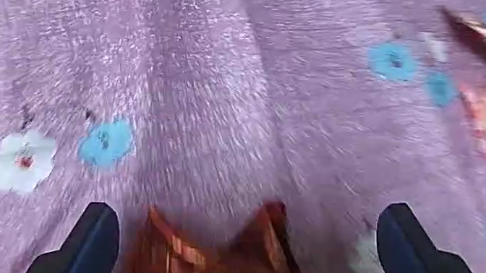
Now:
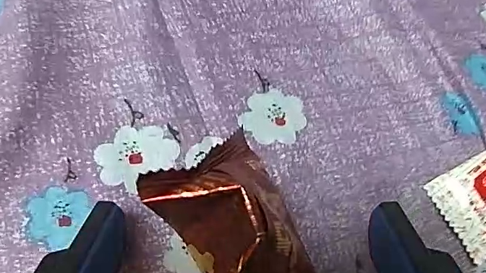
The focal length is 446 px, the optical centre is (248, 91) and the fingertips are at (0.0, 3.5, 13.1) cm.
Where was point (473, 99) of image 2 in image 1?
out of view
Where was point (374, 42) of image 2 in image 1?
[448, 182]
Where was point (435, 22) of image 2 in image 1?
out of view
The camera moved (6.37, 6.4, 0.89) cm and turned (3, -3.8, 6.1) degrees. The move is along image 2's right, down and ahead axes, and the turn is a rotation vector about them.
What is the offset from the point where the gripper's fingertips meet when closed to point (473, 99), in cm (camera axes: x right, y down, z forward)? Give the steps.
Same point in image 1: out of view, so can't triangulate
Estimated depth ≈ 18.8 cm
Right of the camera ≈ 10.4 cm
Down from the camera ≈ 0.4 cm
Offset = (right, down, depth) − fingertips = (10.4, 0.4, 18.8) − (0.0, 3.5, 13.1) = (10.4, -3.1, 5.7) cm
Is that point where the fingertips would close? no
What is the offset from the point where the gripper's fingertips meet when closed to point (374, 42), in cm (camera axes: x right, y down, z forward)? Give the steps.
Same point in image 1: (448, 182)
Lens distortion: significant, but it mostly cancels in the depth
With the camera's turn undone = (448, 182) rotated by (-3, 3.8, -6.1) degrees = (497, 186)
Shift in y = 186 − 42 = 144 px
Pixels from centre = 186 − 91 = 95 px
Depth = (focal length × move down − pixels from centre × move ahead) ÷ shift = (446 × 6.4 − 95 × 0.89) ÷ 144 = (2854.4 − 84.55) ÷ 144 = 2769.85 ÷ 144 = 19.2 cm
Right of the camera ≈ 5.6 cm
Down from the camera ≈ -2.2 cm
Offset = (right, down, depth) − fingertips = (5.6, -2.2, 19.2) − (0.0, 3.5, 13.1) = (5.6, -5.7, 6.1) cm
Is that point where the fingertips would close? no
